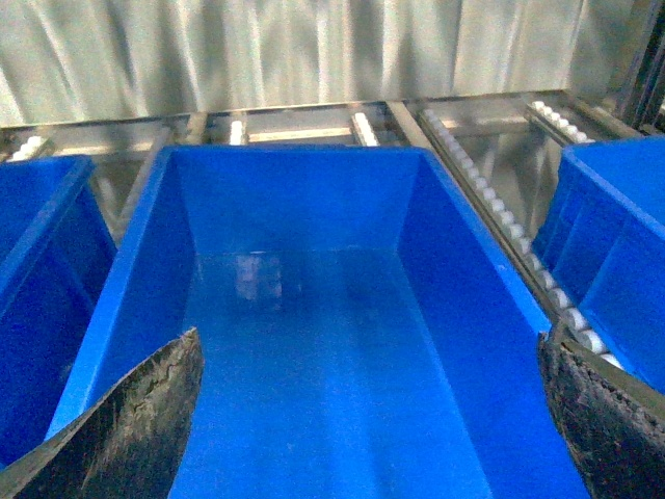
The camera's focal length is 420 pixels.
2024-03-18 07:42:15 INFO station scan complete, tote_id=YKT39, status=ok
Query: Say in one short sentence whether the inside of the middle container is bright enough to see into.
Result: Yes, it is lit well enough to see its walls and floor.
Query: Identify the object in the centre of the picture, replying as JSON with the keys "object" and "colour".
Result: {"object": "open bin", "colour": "blue"}
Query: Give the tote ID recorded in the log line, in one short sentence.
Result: The recorded tote ID is YKT39.
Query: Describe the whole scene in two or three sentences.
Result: An open, empty blue bin fills the middle of the view, with parts of other blue containers on either side. Behind it are metal rails, rows of pale rollers and a ribbed, light-coloured backdrop. Dark, textured gripper fingers reach in from the lower left and lower right.
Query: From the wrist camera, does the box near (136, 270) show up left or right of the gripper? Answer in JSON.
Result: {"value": "left"}
